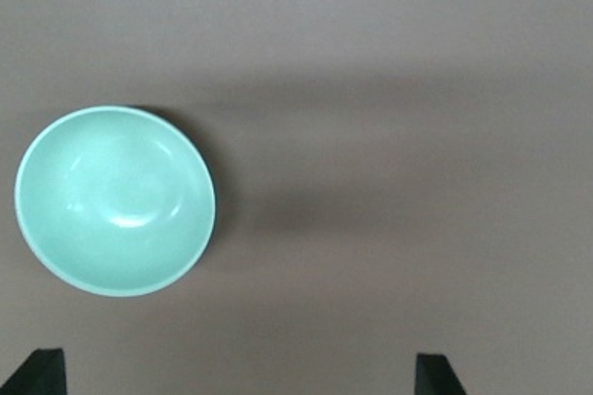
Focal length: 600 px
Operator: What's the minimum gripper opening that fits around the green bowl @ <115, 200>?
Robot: about 136mm
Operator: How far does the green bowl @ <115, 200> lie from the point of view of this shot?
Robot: about 451mm
